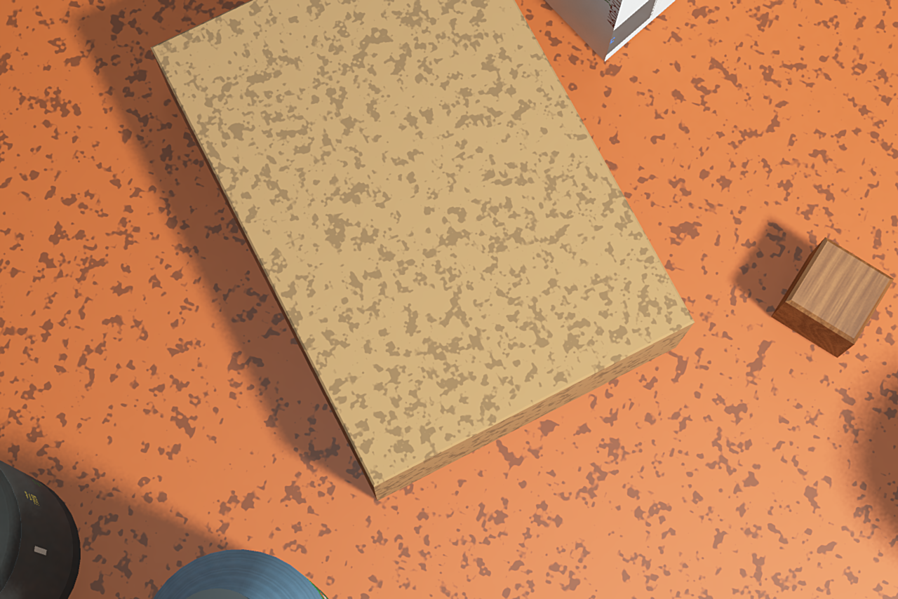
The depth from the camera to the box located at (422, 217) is 24.6 inches.
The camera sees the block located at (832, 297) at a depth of 25.2 inches.
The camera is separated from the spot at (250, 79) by 25.0 inches.
